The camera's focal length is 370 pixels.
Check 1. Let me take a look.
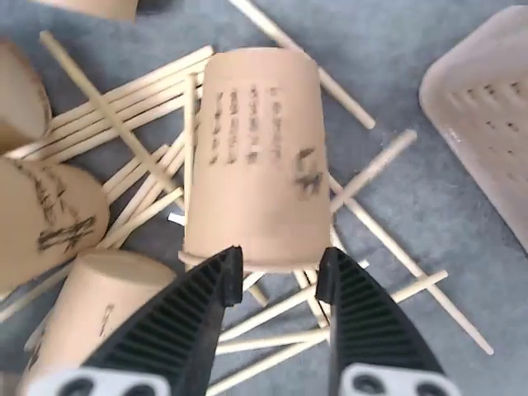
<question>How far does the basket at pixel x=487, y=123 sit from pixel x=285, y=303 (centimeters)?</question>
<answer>14.2</answer>
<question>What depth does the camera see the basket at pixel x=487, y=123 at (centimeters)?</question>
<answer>15.8</answer>
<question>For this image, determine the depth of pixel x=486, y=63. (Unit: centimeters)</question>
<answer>14.2</answer>
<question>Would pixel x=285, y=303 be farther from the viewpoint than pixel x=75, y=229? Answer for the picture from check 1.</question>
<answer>Yes.</answer>
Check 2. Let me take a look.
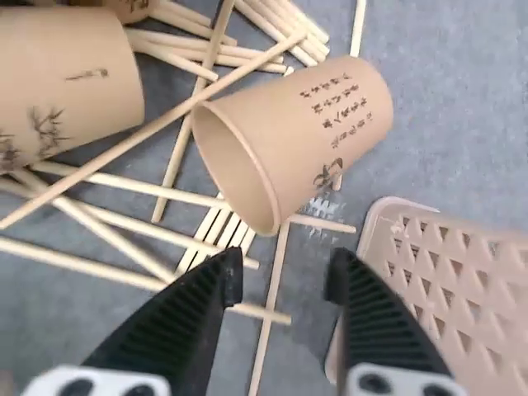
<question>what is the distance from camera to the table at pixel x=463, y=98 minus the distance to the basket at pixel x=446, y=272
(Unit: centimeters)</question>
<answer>8.3</answer>
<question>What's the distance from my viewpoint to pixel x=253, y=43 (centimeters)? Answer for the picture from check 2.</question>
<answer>22.2</answer>
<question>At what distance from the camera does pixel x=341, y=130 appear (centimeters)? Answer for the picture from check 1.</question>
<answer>20.9</answer>
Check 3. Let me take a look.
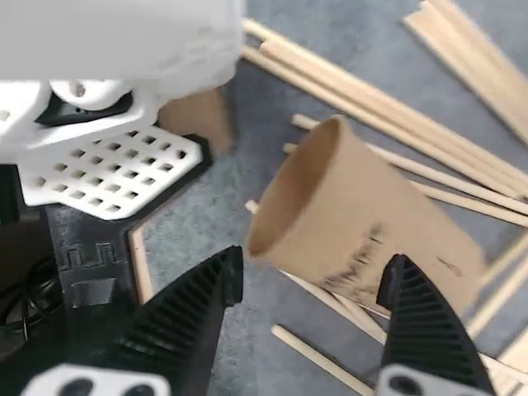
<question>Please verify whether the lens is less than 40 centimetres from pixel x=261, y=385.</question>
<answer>Yes.</answer>
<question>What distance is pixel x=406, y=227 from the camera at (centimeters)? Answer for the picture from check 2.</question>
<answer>23.2</answer>
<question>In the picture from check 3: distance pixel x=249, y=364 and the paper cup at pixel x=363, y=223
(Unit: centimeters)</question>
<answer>11.9</answer>
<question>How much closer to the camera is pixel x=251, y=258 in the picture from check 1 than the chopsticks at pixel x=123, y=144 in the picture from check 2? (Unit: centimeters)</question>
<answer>4.3</answer>
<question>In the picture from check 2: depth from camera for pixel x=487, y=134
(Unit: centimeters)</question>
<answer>29.5</answer>
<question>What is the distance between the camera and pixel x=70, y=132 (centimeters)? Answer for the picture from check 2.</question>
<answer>15.4</answer>
